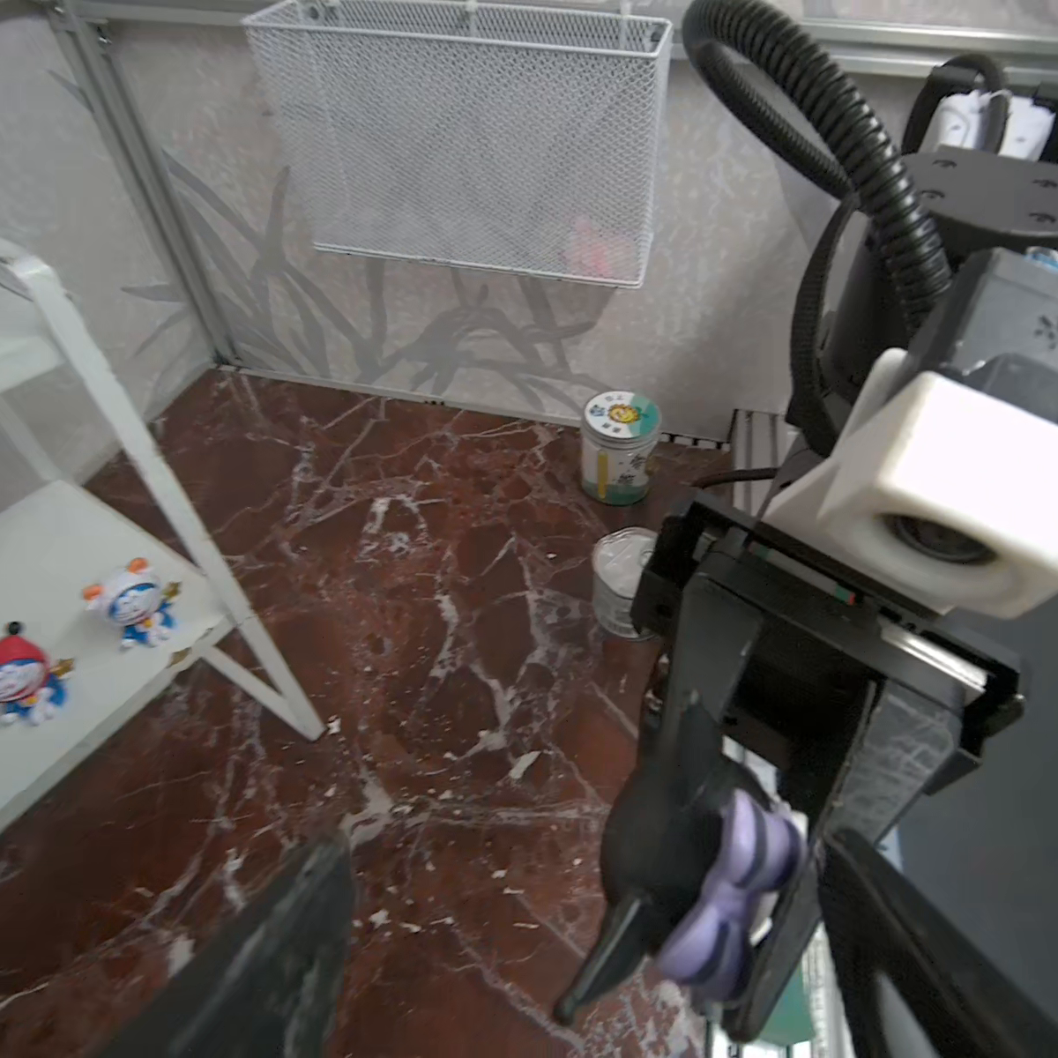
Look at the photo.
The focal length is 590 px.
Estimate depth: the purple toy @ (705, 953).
0.096m
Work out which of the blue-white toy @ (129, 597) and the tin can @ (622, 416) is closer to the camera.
The blue-white toy
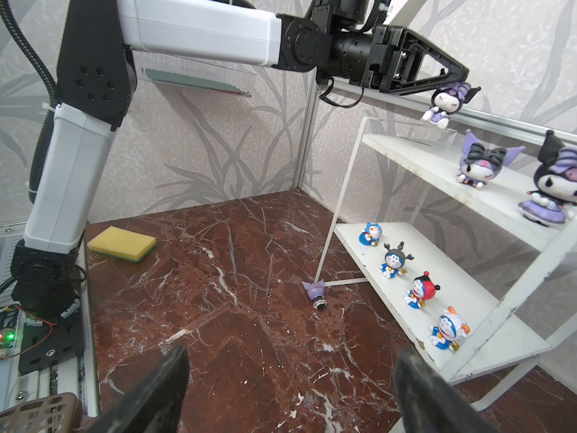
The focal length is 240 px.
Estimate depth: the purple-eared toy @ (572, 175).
0.183m
